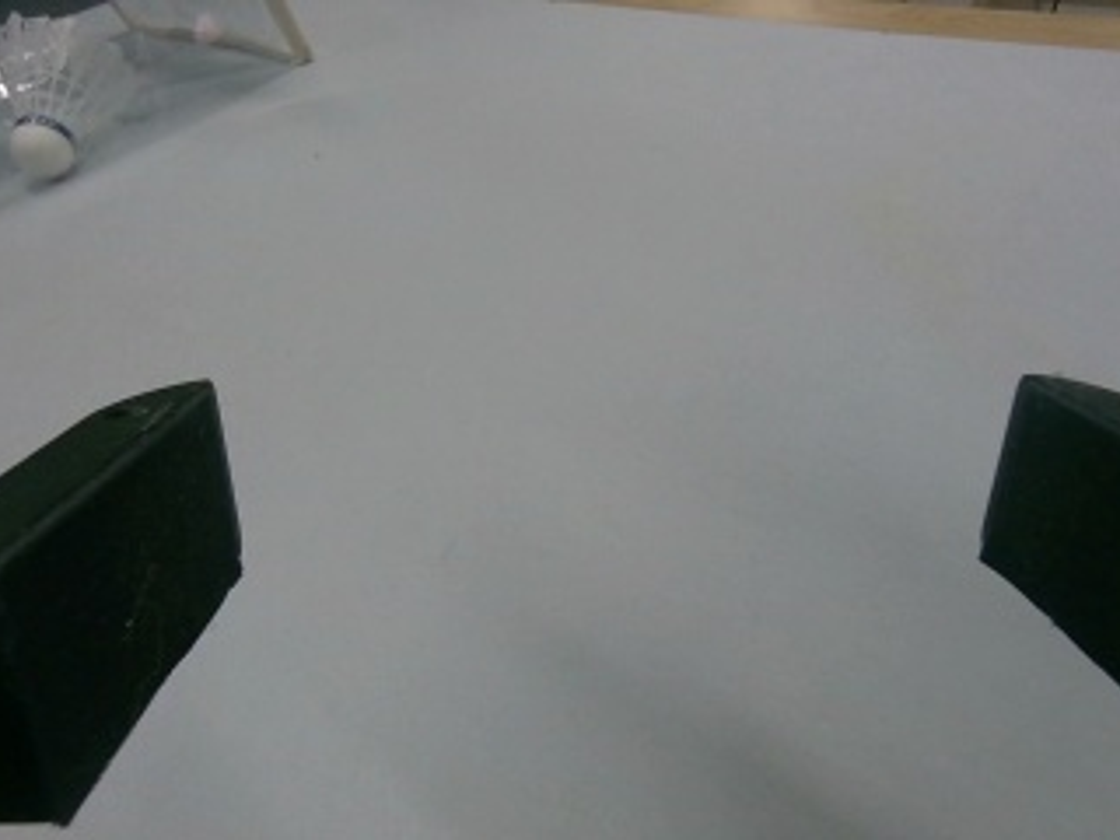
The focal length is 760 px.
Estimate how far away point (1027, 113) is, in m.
0.286
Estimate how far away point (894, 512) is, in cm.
16.8
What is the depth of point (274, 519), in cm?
19.5
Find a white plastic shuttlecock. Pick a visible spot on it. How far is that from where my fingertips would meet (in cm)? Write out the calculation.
Where the fingertips would meet: pixel (615, 463), depth ≈ 11.2 cm
White plastic shuttlecock: pixel (64, 75), depth ≈ 38.1 cm
Forward = object depth − fingertip depth = 38.1 − 11.2 = 26.9 cm
Right of the fingertips ≈ -25.7 cm
Down from the fingertips ≈ -18.1 cm
Distance = √(forward² + right² + down²) = √(26.9² + (-25.7)² + (-18.1)²) = 41.4 cm
